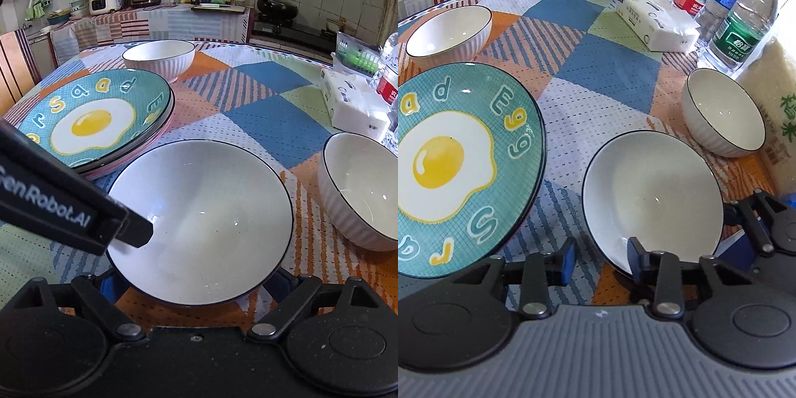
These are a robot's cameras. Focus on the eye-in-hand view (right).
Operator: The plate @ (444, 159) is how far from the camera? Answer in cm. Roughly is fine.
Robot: about 17 cm
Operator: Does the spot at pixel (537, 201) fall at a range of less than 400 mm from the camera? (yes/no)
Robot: yes
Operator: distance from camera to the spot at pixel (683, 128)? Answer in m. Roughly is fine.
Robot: about 0.26 m
